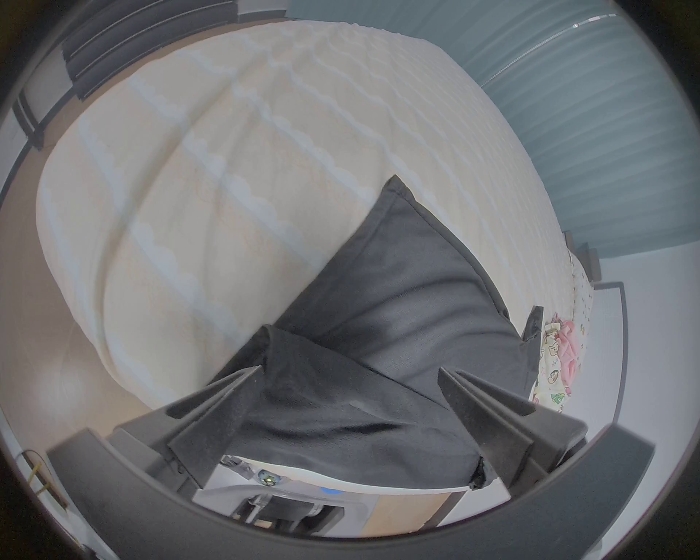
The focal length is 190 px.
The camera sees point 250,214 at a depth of 12.8 cm.
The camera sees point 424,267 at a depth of 18.2 cm.
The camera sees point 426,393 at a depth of 16.5 cm.
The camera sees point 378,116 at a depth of 19.7 cm.
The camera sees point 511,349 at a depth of 26.2 cm.
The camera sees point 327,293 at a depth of 13.8 cm.
